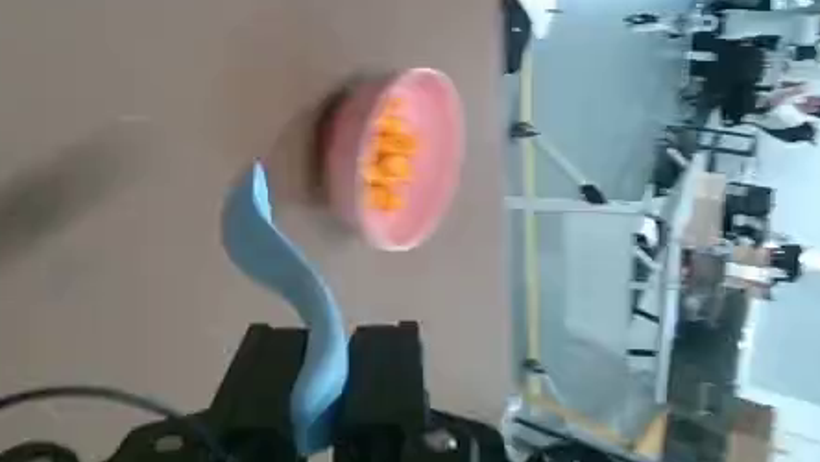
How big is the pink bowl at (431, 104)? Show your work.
Physical size ≈ 13.0 cm
Edges: (394, 74), (394, 250)
Size in pixels = 250 - 74 = 176 px
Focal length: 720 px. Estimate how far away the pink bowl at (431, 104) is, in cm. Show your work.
Depth = focal length · physical size / size in pixels = 720 · 13.0 / 176 = 53.2 cm
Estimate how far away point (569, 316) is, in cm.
299.8
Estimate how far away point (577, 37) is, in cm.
401.2
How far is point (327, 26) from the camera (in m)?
0.502
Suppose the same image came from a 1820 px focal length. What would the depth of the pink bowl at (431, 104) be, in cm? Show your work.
Depth = focal length · physical size / size in pixels = 1820 · 13.0 / 176 = 134.4 cm
